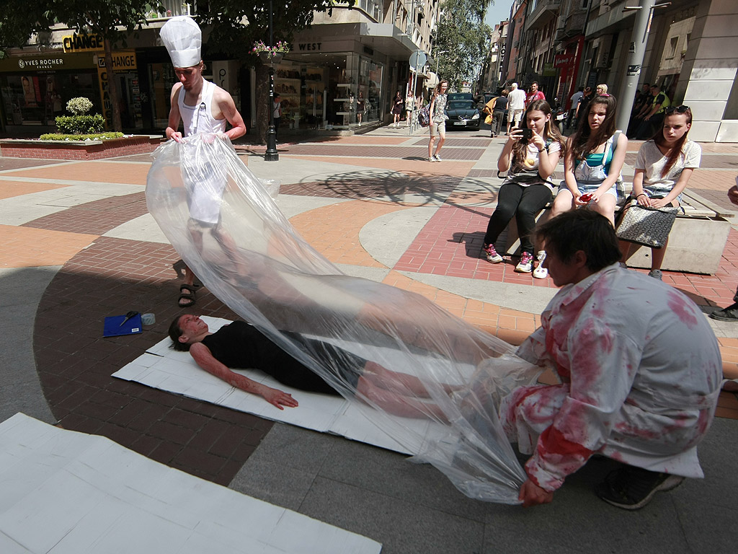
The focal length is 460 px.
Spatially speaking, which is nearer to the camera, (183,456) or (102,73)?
(183,456)

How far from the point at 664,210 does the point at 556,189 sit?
48.2 inches

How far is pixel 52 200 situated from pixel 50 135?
6.92m

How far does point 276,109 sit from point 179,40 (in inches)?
604

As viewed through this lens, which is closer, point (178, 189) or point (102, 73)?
point (178, 189)

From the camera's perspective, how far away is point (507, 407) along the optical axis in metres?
2.09

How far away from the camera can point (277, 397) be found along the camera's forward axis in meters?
2.60

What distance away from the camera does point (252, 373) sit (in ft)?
9.44

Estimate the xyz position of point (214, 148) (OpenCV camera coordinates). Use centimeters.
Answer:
(-119, -98, 357)

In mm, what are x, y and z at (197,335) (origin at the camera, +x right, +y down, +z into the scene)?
(-1122, 385, 3047)

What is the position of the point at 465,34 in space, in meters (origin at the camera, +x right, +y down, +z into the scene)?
(9.07, -22.79, 43.81)

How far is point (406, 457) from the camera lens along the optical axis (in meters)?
2.26

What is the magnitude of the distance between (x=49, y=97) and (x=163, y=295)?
25.1m

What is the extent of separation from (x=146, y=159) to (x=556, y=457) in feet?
44.6

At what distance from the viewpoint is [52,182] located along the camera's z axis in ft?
30.1

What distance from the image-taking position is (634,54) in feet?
16.7

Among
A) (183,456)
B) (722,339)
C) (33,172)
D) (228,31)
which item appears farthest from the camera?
(228,31)

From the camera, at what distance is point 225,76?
1942cm

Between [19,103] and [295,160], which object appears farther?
[19,103]

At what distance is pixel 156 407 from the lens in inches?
103

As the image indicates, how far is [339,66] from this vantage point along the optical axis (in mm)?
20812

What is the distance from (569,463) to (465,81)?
56.3 meters

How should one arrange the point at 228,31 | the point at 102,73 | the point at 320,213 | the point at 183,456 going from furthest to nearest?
the point at 102,73 → the point at 228,31 → the point at 320,213 → the point at 183,456
